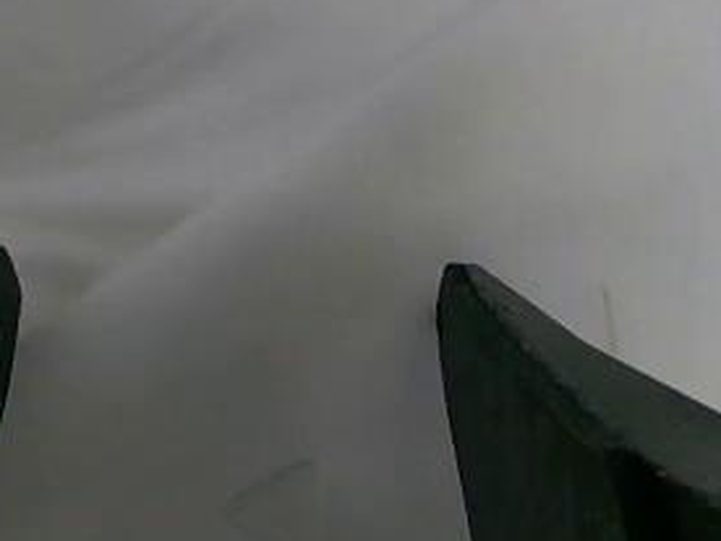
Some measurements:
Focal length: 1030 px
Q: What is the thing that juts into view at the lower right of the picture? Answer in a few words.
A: A dark, tapered gripper finger
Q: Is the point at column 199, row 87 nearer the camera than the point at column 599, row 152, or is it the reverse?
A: In the comparison between the point at column 199, row 87 and the point at column 599, row 152, the closer to the camera is the point at column 199, row 87.
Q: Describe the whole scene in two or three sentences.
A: A pale grey-white sheet of what looks like cloth fills the view, with soft creases running diagonally across the upper left. Dark gripper fingers reach in from the left edge and the lower right. A faint mark or crease shows near the bottom, and nothing is held between the fingers.
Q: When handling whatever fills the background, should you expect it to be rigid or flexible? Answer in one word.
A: Flexible
